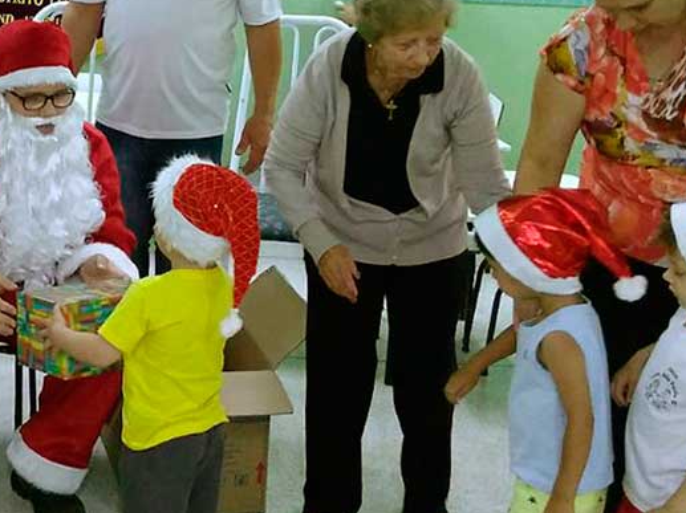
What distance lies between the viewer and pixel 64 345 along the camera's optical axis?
6.78 ft

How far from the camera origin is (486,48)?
5.59 m

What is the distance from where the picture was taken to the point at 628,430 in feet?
6.99

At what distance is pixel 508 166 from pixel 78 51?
9.01 ft

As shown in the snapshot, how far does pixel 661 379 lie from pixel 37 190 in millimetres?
1450

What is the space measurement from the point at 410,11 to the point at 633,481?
0.97 metres

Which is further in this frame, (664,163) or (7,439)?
(7,439)

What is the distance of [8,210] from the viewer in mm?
2673

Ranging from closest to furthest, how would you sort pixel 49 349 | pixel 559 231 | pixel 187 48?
pixel 559 231, pixel 49 349, pixel 187 48

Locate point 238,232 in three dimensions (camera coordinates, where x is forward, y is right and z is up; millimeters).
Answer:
(2098, -190, 43)

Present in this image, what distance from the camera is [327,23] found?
14.9ft

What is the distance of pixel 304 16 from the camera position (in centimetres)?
475

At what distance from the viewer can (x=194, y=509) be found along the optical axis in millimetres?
2297

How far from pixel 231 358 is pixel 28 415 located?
2.21 ft

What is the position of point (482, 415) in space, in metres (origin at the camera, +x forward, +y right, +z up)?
(3.66, 0.43, -0.49)

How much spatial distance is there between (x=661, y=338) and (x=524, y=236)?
0.31 meters

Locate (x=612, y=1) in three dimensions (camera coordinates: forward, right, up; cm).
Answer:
(204, 46, 44)

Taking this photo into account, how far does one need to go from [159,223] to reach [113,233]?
2.67 feet

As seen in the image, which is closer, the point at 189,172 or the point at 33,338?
the point at 189,172

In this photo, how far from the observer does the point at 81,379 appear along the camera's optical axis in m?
2.70

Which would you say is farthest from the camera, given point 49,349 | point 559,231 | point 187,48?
point 187,48

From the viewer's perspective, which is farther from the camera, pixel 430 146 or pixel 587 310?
pixel 430 146

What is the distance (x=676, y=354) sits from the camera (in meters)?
2.02
